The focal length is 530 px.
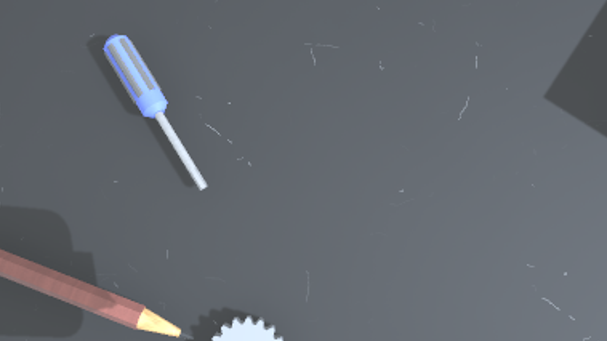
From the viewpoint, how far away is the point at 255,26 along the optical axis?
26.4 cm

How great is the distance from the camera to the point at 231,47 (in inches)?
10.28

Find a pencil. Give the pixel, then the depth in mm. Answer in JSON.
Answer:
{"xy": [68, 288], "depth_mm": 230}

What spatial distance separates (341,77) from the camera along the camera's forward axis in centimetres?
26.2

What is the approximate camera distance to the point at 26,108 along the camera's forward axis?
0.250 m

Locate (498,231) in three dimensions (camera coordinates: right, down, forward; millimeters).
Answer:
(88, 27, 256)

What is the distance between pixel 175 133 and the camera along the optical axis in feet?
0.805

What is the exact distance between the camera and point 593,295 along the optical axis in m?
0.254

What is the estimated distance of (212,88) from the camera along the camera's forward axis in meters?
0.257

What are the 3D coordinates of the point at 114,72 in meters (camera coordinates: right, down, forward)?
(-0.094, -0.049, 0.256)

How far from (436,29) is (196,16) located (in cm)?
12.0

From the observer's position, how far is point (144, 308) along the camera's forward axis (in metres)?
0.235

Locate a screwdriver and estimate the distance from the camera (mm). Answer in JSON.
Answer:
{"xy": [146, 93], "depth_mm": 241}
